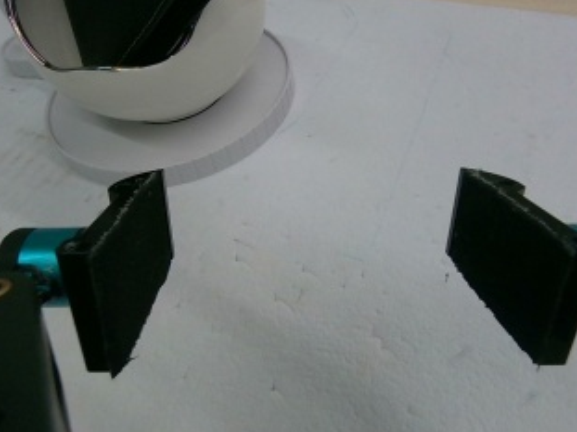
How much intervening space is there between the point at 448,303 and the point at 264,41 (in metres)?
0.22

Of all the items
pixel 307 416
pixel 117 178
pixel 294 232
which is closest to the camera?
pixel 307 416

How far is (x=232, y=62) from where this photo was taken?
0.22 meters

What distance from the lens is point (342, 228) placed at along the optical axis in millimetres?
207

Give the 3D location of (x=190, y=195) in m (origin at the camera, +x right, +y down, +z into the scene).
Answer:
(-0.056, -0.012, 0.228)

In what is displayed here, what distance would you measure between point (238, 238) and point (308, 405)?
0.286 feet

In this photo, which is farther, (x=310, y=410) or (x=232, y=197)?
(x=232, y=197)

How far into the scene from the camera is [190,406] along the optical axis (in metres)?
0.16

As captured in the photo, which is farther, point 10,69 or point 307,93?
point 10,69

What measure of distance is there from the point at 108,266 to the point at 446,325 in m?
0.15

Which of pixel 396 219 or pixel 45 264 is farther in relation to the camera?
pixel 396 219

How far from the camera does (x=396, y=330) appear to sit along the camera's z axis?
174 mm

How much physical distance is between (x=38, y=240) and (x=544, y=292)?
0.10 metres

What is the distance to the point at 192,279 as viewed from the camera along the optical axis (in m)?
0.20

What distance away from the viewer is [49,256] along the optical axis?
80 mm

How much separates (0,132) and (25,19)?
10.8cm

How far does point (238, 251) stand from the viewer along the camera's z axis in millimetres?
204

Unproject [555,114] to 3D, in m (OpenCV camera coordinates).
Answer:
(0.159, -0.061, 0.244)

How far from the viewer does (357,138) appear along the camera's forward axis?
245 millimetres

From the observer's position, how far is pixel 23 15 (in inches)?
7.88

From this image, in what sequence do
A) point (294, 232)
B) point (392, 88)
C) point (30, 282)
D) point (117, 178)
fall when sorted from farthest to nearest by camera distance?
point (392, 88) > point (117, 178) > point (294, 232) > point (30, 282)

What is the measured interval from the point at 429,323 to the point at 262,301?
7.4 cm

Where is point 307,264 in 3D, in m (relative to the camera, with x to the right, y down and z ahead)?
(0.009, 0.023, 0.196)
